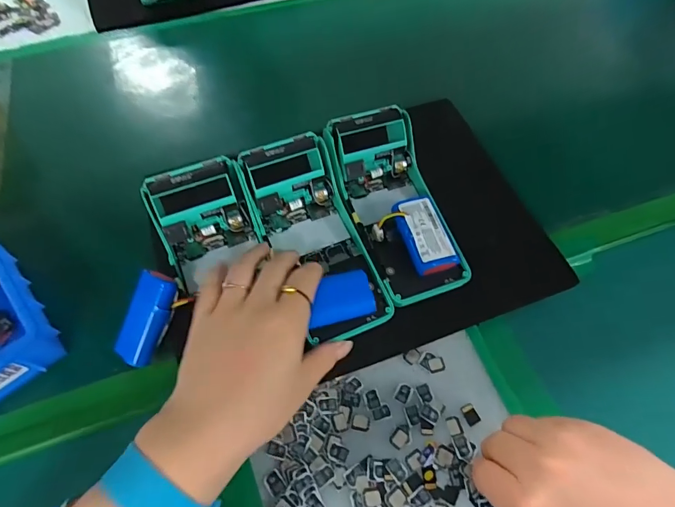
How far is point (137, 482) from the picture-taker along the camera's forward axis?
0.19m

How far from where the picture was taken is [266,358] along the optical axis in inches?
9.31

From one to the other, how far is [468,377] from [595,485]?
0.12 metres

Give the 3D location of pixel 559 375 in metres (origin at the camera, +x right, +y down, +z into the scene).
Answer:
(0.287, 0.157, 0.515)

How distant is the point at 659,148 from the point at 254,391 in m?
0.70

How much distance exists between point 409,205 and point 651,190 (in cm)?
50.9

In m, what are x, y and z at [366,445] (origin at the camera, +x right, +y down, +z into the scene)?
(0.022, 0.145, 0.300)

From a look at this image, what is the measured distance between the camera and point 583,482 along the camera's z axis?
21.4 cm

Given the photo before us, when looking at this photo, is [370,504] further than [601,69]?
No

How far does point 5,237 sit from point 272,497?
0.34 meters

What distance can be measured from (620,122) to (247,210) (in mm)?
643

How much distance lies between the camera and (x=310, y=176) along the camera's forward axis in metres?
0.34

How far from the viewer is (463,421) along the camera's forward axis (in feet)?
1.02

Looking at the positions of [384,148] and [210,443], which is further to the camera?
[384,148]

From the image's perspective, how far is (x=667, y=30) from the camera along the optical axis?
0.60 metres

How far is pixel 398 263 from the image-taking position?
1.091 ft

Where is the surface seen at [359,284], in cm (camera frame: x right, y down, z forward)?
(1.7, 2.4, 30.5)

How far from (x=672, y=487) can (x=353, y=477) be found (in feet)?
0.61

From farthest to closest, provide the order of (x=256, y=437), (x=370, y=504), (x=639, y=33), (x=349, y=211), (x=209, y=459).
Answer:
(x=639, y=33), (x=349, y=211), (x=370, y=504), (x=256, y=437), (x=209, y=459)

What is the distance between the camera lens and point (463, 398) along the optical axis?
31.9 cm

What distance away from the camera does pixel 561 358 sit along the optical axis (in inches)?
20.23

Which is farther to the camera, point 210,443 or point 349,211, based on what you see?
point 349,211

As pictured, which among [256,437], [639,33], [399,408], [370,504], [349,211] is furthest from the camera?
[639,33]
